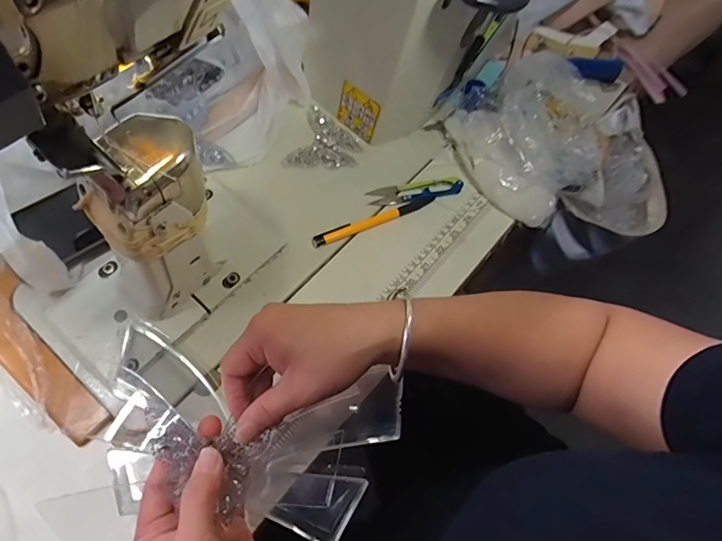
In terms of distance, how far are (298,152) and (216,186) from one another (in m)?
0.094

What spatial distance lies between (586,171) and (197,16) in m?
0.397

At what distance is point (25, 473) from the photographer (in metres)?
0.343

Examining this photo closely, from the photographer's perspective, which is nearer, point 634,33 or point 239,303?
point 239,303

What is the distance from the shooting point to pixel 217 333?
1.342 feet

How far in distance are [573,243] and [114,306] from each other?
521 mm

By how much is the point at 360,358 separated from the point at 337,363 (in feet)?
0.049

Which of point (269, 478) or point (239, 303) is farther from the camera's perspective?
point (239, 303)

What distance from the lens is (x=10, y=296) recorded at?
387 mm

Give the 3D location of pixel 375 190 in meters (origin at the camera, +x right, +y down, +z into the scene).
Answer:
(0.015, -0.086, 0.501)

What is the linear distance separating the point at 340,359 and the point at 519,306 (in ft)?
0.496

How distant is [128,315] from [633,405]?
1.275 ft

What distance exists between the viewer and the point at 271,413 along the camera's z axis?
11.55 inches

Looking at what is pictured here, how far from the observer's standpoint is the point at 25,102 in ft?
0.542

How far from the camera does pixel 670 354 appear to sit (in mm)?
310

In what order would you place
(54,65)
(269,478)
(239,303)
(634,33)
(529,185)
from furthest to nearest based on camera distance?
(634,33) → (529,185) → (239,303) → (269,478) → (54,65)

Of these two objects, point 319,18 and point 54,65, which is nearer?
point 54,65

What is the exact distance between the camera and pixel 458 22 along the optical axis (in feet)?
1.381

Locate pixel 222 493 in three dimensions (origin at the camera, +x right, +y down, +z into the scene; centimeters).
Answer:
(-8.3, 13.3, 27.2)

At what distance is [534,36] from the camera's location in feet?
2.141

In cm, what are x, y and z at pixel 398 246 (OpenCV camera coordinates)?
(3.9, -2.6, 50.4)

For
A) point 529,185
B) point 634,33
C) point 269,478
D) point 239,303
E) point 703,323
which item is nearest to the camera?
point 269,478

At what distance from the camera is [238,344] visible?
297mm
